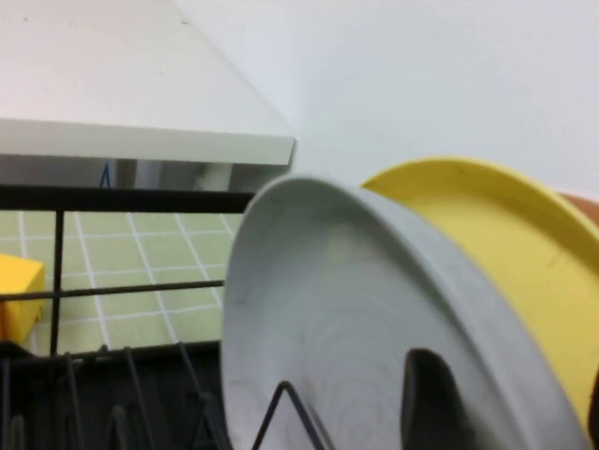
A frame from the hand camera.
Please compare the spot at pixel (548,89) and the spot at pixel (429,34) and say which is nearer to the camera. The spot at pixel (548,89).
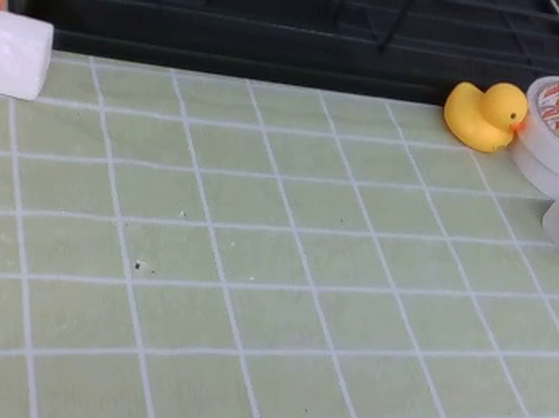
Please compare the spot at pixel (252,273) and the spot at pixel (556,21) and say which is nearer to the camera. The spot at pixel (252,273).
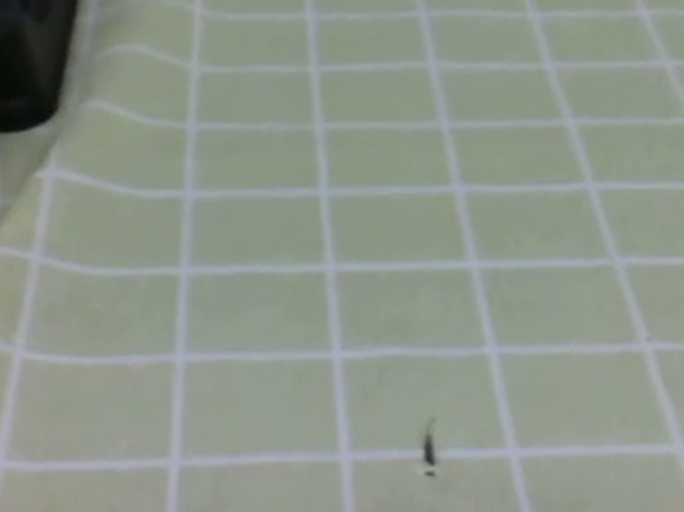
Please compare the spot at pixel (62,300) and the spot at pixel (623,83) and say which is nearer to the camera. The spot at pixel (62,300).
